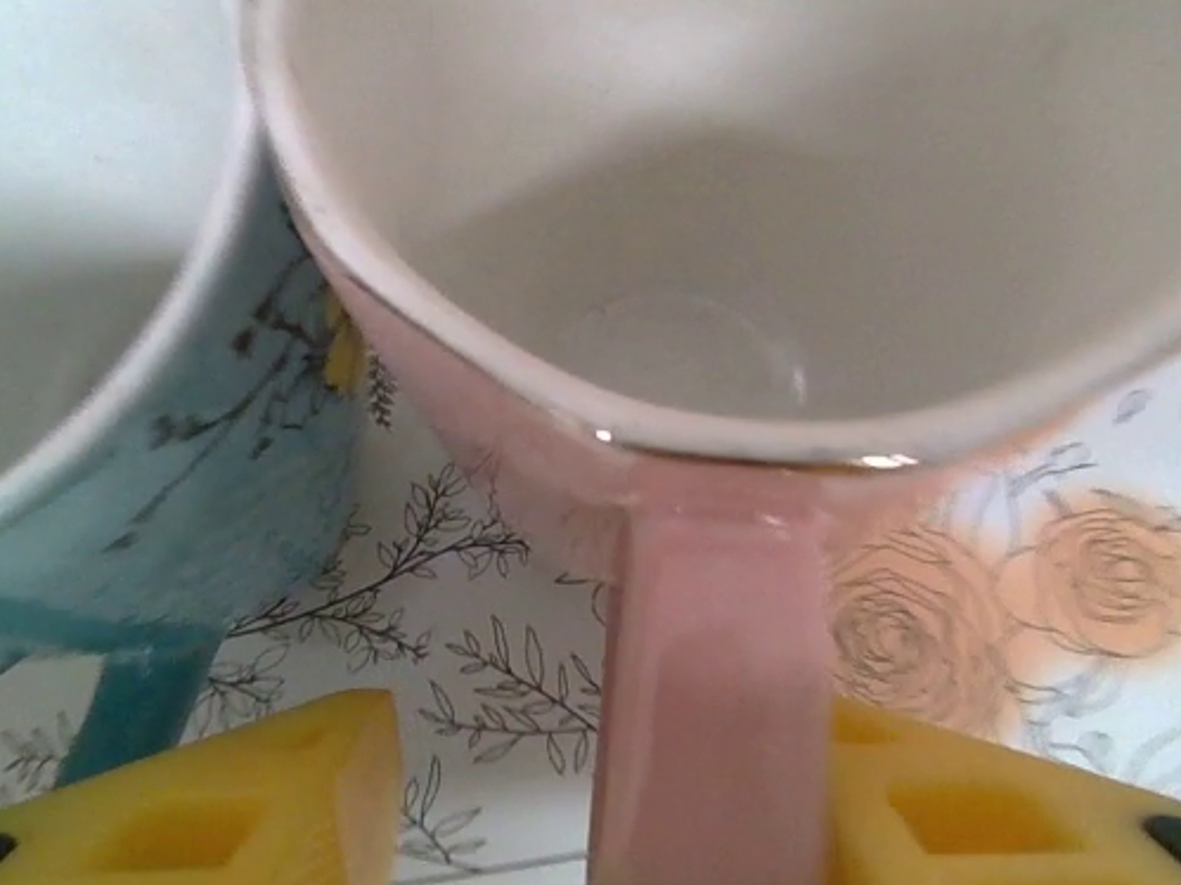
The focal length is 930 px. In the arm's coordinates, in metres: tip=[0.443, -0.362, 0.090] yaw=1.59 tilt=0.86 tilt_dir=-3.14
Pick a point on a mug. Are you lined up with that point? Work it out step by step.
Mug: at (93, 498)
Going straight down, the gripper lands at: (574, 729)
Offset right in the image ≈ -0.039 m
Offset up in the image ≈ 0.016 m
Image right, in the arm's axes = (cos(yaw), sin(yaw)) = (cos(1.59), sin(1.59)) = (-0.019, 1.000)
Image up, in the arm's axes = (-sin(yaw), cos(yaw)) = (-1.000, -0.019)
Move = offset right * image right + offset up * image up = -0.039 * (-0.019, 1.000) + 0.016 * (-1.000, -0.019) = (-0.015, -0.039) m
New position = tip + move = (0.443, -0.362) + (-0.015, -0.039) = (0.428, -0.401) m
Length of the move = sqrt((-0.015)^2 + (-0.039)^2) = 0.042 m
Lined up (within 0.02 m)? 0.042 >= 0.02, so no
